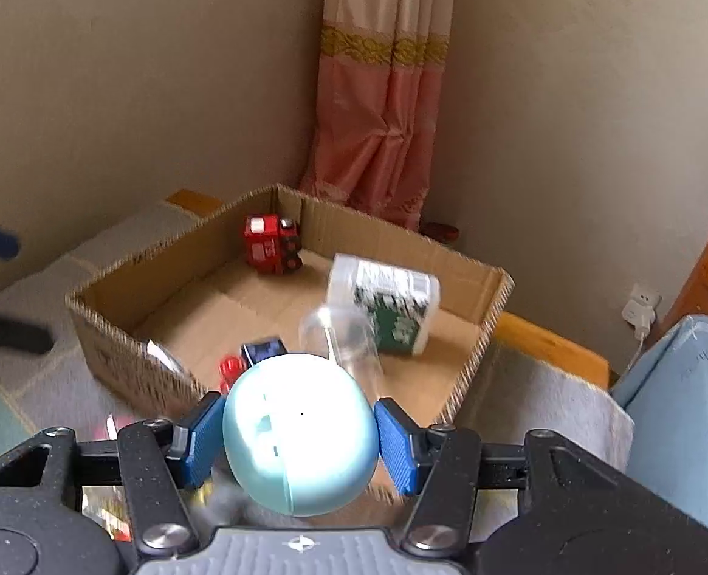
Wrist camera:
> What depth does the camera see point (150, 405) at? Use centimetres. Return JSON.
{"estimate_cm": 27.0}
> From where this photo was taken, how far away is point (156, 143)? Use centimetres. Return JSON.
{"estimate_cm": 56.1}
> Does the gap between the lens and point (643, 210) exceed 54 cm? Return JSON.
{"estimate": true}
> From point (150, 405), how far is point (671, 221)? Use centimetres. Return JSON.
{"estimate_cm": 111.8}
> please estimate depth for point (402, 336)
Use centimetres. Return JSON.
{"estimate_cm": 34.5}
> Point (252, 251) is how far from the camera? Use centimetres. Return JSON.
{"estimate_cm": 39.8}
